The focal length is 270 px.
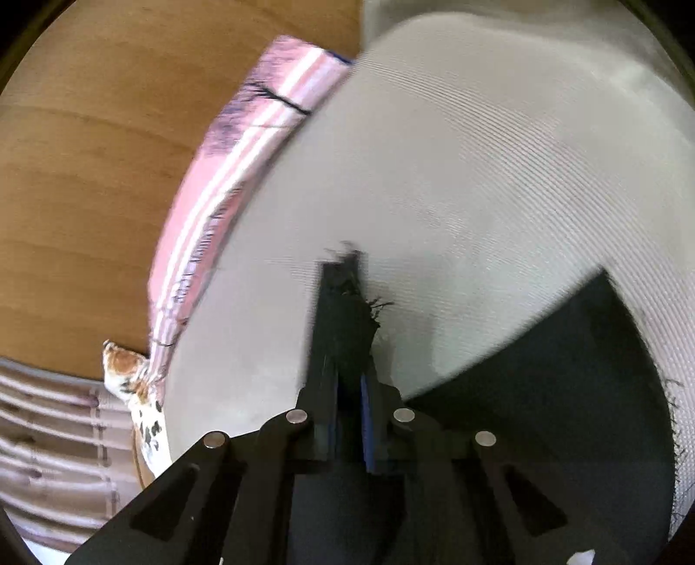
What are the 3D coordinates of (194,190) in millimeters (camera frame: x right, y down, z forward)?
(-225, -157, 334)

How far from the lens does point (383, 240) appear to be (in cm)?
18.1

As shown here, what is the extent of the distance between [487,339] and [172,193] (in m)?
0.591

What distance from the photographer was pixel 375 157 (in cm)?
20.1

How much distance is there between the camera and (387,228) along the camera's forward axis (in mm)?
181

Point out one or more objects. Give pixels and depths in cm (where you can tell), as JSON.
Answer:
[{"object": "pink striped blanket", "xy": [226, 174], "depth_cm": 31.0}, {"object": "striped brown bedding", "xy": [48, 439]}]

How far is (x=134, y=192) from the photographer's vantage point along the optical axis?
1.307 feet

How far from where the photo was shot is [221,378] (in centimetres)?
34.2

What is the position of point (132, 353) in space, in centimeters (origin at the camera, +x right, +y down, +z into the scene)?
(-83.3, 22.8, 78.8)

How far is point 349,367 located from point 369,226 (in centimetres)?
11.6

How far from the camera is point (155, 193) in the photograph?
42.6 cm

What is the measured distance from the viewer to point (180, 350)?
1.799ft

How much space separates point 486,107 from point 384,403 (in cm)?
19.5

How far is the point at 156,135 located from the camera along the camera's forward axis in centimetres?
33.1

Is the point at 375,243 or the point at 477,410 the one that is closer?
the point at 477,410

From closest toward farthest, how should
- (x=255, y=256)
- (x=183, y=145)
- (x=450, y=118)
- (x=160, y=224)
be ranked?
(x=450, y=118) → (x=255, y=256) → (x=183, y=145) → (x=160, y=224)

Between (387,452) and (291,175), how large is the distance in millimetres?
305
